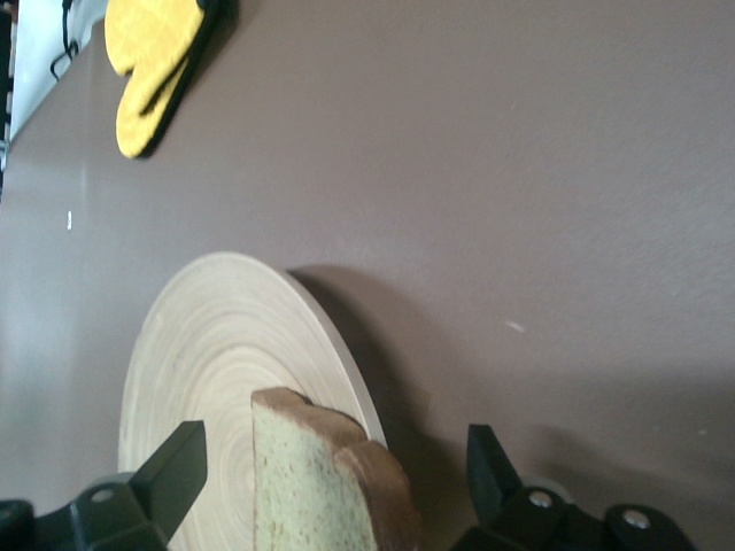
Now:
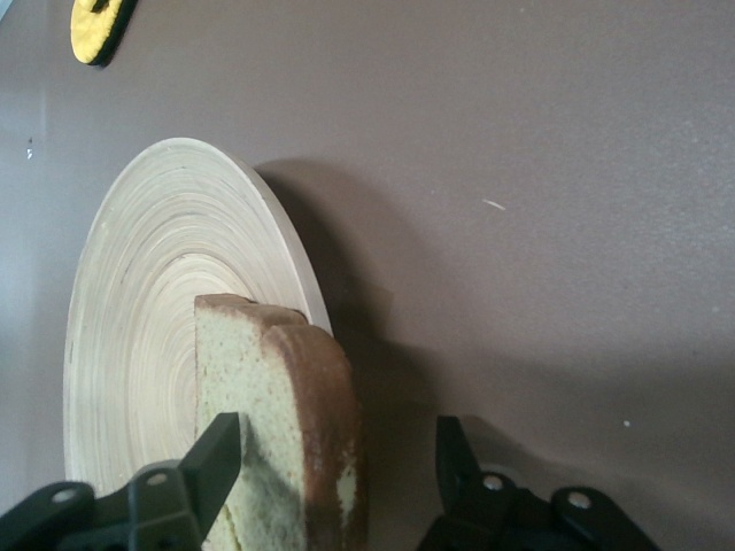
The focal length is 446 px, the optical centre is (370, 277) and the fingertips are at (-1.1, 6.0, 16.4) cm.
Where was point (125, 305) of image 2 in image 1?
[177, 387]
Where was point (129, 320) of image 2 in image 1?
[180, 401]
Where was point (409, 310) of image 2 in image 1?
[445, 409]
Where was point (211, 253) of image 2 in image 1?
[262, 348]
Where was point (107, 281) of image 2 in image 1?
[160, 365]
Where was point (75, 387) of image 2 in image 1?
[129, 462]
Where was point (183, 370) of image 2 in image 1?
[235, 449]
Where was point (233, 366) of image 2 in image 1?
[300, 468]
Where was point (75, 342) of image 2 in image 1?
[129, 420]
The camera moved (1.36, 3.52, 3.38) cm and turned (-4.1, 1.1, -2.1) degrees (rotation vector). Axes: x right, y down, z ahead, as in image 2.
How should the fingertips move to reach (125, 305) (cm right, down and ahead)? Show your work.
Same point in image 1: (177, 387)
Lens distortion: small
Corrected for the turn = (177, 387) rotated by (4.1, -1.1, 2.1) degrees = (166, 347)
Shift in y = 347 − 305 = 42 px
Pixels from centre = 347 − 277 = 70 px
Depth = (focal length × move down − pixels from centre × move ahead) / shift = (446 × 3.52 − 70 × 3.38) / 42 = (1569.92 − 236.6) / 42 = 1333.32 / 42 = 31.7 cm
Right of the camera ≈ -17.6 cm
Down from the camera ≈ 2.1 cm
From the fingertips = (right, down, depth) − fingertips = (-17.6, 2.1, 31.7) − (-1.1, 6.0, 16.4) = (-16.5, -3.9, 15.3) cm
Between the fingers? no
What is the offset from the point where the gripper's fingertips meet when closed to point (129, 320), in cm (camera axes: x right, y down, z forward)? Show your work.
Same point in image 1: (180, 401)
Lens distortion: small
Corrected for the turn = (180, 401) rotated by (4.1, -1.1, 2.1) degrees = (169, 361)
Shift in y = 361 − 320 = 41 px
Pixels from centre = 361 − 277 = 84 px
Depth = (focal length × move down − pixels from centre × move ahead) / shift = (446 × 3.52 − 84 × 3.38) / 41 = (1569.92 − 283.92) / 41 = 1286 / 41 = 31.4 cm
Right of the camera ≈ -17.1 cm
Down from the camera ≈ 3.1 cm
From the fingertips = (right, down, depth) − fingertips = (-17.1, 3.1, 31.4) − (-1.1, 6.0, 16.4) = (-16.0, -2.9, 15.0) cm
Between the fingers? no
